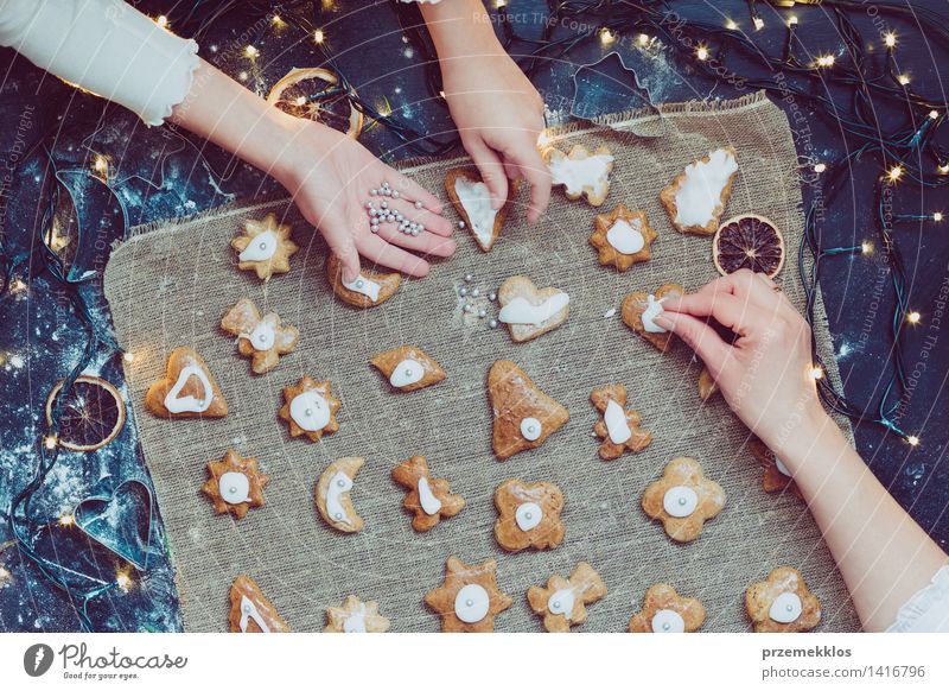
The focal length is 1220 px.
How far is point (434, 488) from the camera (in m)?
0.848
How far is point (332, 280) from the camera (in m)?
0.857
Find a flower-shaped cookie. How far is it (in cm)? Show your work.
Position in the image: (467, 597)
Edges: (441, 623), (496, 570)
Size in the image = sqrt((496 - 441)**2 + (623 - 570)**2) = 76 px
Real size ~ 5.3 cm
Distance from the camera = focal length * real size / size in the image = 1220 * 5.3 / 76 = 85.1 cm
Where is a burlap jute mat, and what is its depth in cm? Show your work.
Position in the image: (456, 410)
Edges: (141, 433), (835, 374)
Size in the image = sqrt((835 - 141)**2 + (433 - 374)**2) = 697 px
Real size ~ 49.0 cm
Distance from the camera = focal length * real size / size in the image = 1220 * 49.0 / 697 = 85.8 cm
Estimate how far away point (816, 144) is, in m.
0.874
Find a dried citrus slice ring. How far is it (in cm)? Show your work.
Position in the image: (317, 99)
Edges: (276, 82), (363, 119)
Size in the image = sqrt((363 - 276)**2 + (119 - 82)**2) = 95 px
Real size ~ 6.8 cm
Distance from the camera = focal length * real size / size in the image = 1220 * 6.8 / 95 = 87.3 cm
